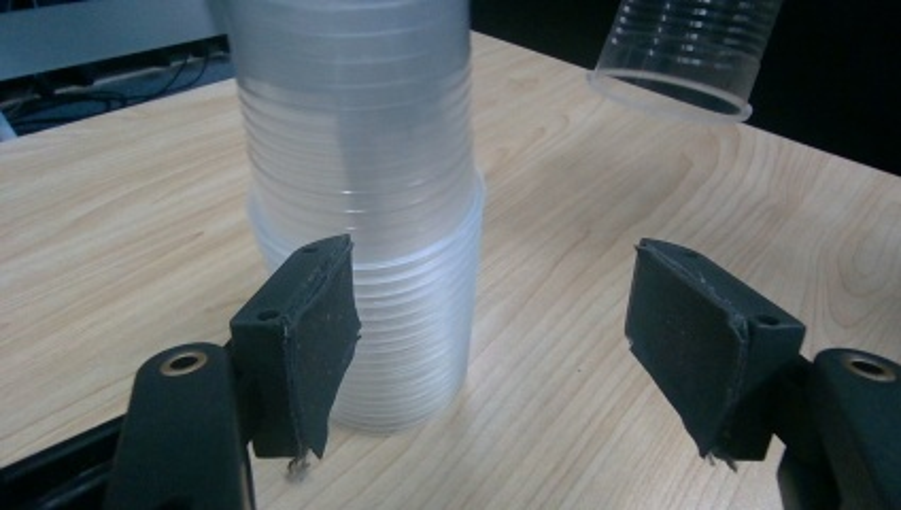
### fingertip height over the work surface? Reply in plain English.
The drop is 9.3 cm.

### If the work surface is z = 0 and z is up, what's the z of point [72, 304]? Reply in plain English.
Its height is 0.0 cm.

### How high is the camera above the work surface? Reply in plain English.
It's 17.4 cm up.

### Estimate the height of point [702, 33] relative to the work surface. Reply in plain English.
Its height is 12.3 cm.

